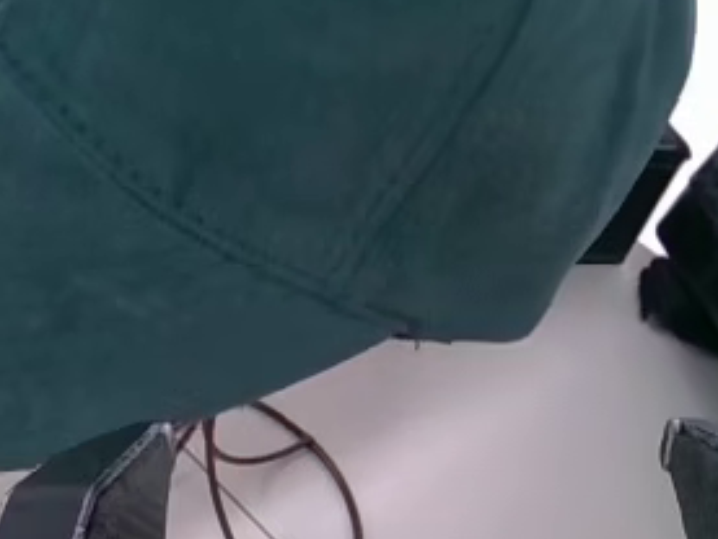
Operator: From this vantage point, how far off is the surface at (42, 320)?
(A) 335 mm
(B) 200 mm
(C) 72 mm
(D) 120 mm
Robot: (B) 200 mm
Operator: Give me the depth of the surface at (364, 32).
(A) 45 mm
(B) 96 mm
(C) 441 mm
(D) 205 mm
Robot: (D) 205 mm
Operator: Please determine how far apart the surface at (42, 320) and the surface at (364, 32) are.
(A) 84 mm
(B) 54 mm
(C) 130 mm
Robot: (A) 84 mm
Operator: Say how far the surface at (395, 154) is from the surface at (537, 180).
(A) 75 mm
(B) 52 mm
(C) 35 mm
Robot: (C) 35 mm
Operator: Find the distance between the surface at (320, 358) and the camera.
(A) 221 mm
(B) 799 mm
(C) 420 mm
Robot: (A) 221 mm
